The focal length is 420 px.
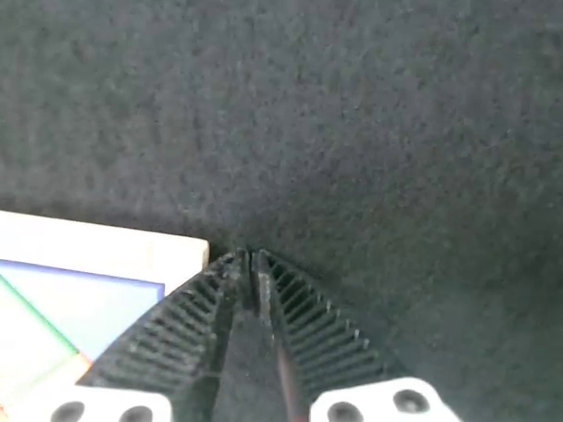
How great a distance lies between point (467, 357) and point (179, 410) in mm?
87

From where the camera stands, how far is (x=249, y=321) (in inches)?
4.84

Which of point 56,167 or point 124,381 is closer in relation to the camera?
point 124,381

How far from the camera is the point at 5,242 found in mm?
113

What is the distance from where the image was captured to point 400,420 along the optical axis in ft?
0.238

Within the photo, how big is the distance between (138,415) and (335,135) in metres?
0.075

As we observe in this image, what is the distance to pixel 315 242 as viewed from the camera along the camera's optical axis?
115 millimetres

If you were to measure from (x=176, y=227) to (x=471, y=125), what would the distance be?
81mm

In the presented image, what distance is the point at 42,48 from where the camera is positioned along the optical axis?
4.09 inches

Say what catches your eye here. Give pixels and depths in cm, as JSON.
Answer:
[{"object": "tray", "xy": [97, 237], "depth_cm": 11.0}]

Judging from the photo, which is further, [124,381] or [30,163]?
[30,163]

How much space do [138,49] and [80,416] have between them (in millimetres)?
81

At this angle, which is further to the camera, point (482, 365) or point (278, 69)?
point (482, 365)

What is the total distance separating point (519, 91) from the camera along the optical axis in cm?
10.1

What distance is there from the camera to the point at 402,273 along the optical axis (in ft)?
0.383

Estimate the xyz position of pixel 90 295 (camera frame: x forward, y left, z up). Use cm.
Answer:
(11.4, 5.2, -2.3)

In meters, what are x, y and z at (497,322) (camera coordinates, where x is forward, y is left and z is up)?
(0.119, -0.061, -0.031)

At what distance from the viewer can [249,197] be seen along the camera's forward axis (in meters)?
0.113
